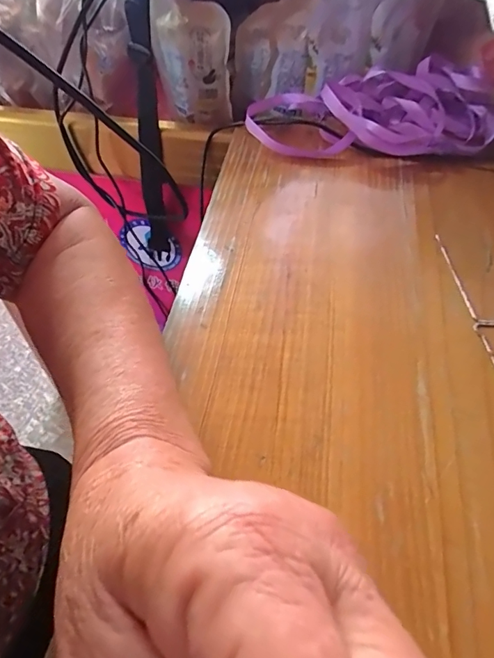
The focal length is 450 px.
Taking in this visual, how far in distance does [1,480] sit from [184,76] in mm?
412

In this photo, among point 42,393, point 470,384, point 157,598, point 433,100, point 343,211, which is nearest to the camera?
point 157,598

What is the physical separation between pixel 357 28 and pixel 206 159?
0.619 ft

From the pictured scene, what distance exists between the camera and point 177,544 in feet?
0.30

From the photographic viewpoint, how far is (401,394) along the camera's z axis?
0.758ft

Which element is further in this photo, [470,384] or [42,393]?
[42,393]

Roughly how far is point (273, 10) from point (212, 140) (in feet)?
0.42

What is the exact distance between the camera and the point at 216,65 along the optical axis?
1.438ft

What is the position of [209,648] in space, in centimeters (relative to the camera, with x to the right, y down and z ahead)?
(-0.6, 5.3, 8.0)

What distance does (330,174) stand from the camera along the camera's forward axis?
0.36 metres

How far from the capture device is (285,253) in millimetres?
300

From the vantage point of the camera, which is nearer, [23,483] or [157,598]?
[157,598]

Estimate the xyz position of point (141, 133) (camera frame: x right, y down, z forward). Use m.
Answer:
(-0.113, -0.210, 0.466)

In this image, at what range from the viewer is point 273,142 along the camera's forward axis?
1.244ft

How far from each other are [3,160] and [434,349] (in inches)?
9.63

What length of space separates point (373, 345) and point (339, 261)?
6.8cm

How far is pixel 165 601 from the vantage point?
0.09 meters

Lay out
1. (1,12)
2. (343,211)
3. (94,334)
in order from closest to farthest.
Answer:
(94,334) → (343,211) → (1,12)

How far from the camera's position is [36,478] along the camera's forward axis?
39.5 centimetres

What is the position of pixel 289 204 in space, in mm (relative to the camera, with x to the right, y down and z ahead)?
(31, -94, 337)

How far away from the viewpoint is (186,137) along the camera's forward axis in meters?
0.46

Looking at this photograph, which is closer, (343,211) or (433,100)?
(343,211)

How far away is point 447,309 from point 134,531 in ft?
0.73
